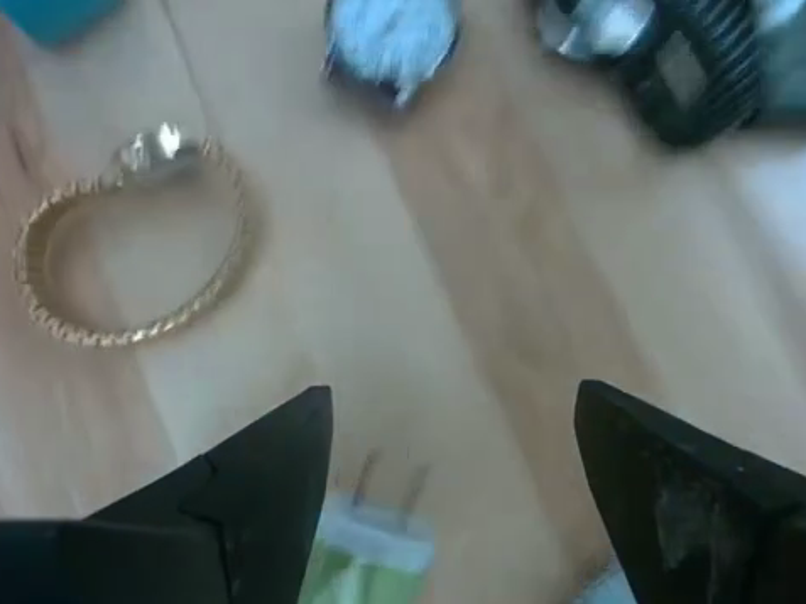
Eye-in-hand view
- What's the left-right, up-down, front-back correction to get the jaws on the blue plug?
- 11.2 centimetres left; 7.8 centimetres up; 7.1 centimetres forward
